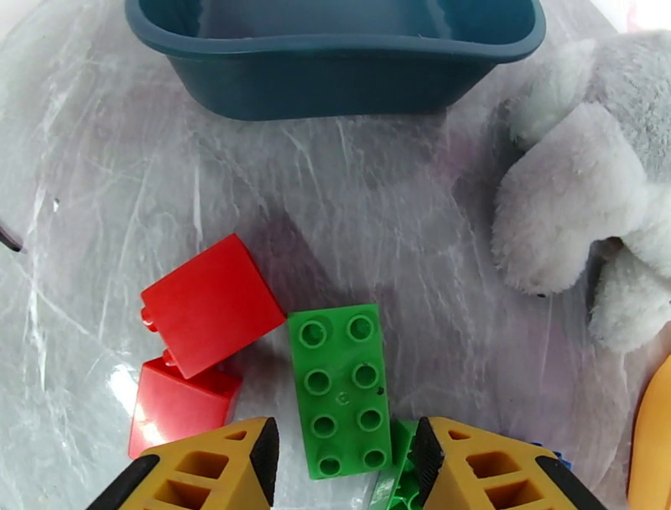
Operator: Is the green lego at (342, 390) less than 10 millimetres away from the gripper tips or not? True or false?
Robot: false
